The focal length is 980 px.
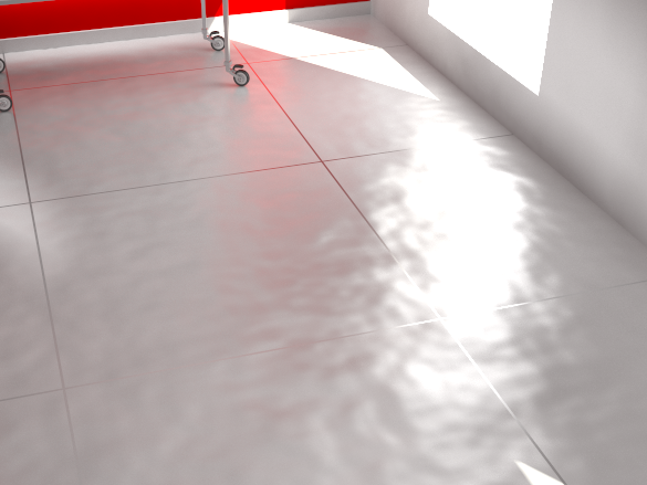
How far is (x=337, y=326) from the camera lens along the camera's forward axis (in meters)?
3.90

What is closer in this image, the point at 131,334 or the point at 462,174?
the point at 131,334

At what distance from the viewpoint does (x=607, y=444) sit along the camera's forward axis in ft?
10.9

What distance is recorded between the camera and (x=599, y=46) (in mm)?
4594

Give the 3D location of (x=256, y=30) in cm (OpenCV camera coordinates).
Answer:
(-47, -148, 694)

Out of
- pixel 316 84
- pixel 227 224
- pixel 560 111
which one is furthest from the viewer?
pixel 316 84

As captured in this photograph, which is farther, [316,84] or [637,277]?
[316,84]

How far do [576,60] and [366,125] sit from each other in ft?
4.12

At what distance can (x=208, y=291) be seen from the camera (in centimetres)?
410

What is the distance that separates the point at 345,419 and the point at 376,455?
0.68 ft

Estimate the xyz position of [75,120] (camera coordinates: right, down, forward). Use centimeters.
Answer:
(-141, -69, 559)

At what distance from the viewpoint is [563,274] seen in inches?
168

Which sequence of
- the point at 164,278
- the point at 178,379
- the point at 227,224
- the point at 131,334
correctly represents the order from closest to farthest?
the point at 178,379 → the point at 131,334 → the point at 164,278 → the point at 227,224

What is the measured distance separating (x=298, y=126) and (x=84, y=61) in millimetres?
1733

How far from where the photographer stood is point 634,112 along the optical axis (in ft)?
14.5

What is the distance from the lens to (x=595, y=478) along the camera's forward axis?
319 cm

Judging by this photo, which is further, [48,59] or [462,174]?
[48,59]

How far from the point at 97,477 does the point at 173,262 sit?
1345 millimetres

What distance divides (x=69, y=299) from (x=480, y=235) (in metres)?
1.86

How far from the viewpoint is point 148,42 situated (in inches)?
265

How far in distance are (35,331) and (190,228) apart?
3.24 ft

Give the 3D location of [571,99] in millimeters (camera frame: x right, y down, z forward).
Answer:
(1200, -688, 4882)

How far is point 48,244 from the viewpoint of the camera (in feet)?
14.5
